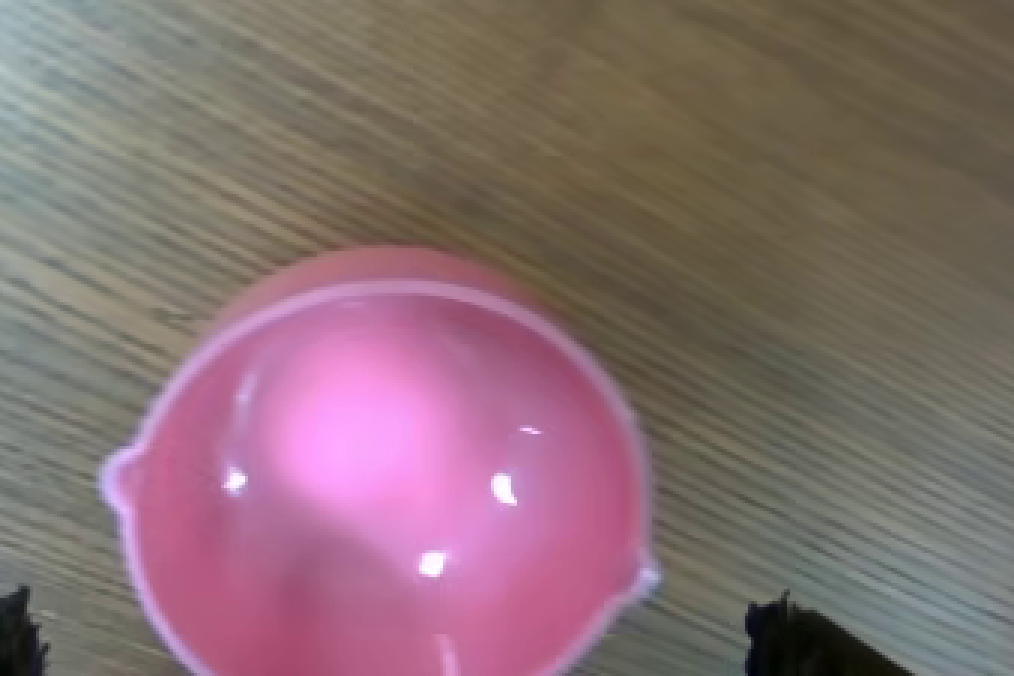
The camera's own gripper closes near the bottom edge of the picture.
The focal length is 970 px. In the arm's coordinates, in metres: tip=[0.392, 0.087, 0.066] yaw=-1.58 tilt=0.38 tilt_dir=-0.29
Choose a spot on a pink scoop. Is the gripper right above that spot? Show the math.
Pink scoop: at (387, 518)
Where the gripper would land: (362, 469)
Gap right in the picture ≈ 0.004 m
Gap up in the picture ≈ -0.009 m
Picture right, in the arm's axes = (cos(yaw), sin(yaw)) = (cos(-1.58), sin(-1.58)) = (-0.009, -1.000)
Picture up, in the arm's axes = (-sin(yaw), cos(yaw)) = (1.000, -0.009)
Move = gap right × picture right + gap up × picture up = 0.004 × (-0.009, -1.000) + (-0.009) × (1.000, -0.009) = (-0.009, -0.004) m
New position = tip + move = (0.392, 0.087) + (-0.009, -0.004) = (0.383, 0.083) m
Length of the move = √((-0.009)² + (-0.004)²) = 0.010 m
Lined up (within 0.02 m)? 0.010 < 0.02, so yes
